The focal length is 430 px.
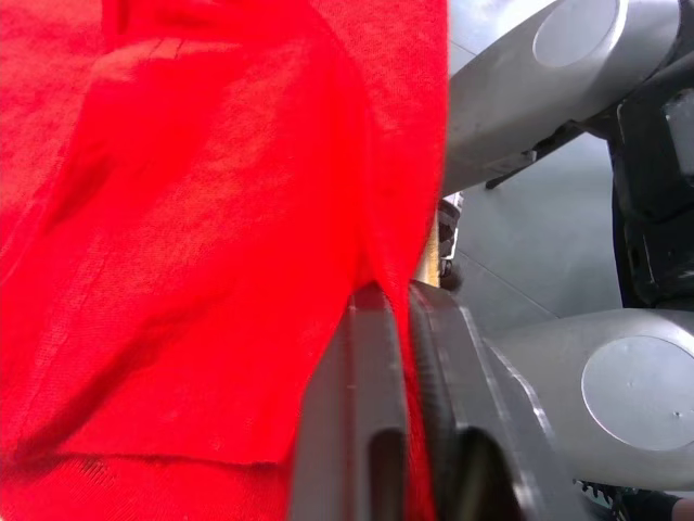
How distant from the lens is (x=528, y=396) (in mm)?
63

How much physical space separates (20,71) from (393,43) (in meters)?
0.13

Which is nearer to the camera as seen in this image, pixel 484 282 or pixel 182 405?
pixel 182 405

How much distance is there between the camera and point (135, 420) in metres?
0.09

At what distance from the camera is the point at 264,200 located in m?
0.11

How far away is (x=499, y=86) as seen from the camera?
11.05 inches

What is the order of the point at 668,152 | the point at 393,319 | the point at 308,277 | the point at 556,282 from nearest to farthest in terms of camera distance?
the point at 393,319, the point at 308,277, the point at 668,152, the point at 556,282

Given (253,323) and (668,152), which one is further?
(668,152)

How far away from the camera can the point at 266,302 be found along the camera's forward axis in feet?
0.33

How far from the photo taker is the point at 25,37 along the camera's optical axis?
143 millimetres

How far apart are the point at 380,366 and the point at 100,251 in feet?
0.27

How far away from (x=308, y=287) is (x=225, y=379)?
0.03 m

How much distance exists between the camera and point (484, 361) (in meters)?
0.07

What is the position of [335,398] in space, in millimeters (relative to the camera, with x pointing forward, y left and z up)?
(63, 2, -21)

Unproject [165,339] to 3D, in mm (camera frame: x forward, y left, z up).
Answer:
(98, 42, -18)

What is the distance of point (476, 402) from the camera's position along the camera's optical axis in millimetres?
61

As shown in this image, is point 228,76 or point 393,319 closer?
point 393,319

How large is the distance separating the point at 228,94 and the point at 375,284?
8.2 centimetres

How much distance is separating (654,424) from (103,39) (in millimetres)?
283

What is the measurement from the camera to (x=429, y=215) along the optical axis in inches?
3.59

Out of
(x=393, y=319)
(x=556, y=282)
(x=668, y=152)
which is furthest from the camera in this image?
(x=556, y=282)

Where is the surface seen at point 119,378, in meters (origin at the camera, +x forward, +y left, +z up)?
(0.095, 0.051, -0.027)

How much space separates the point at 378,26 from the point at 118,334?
3.79 inches
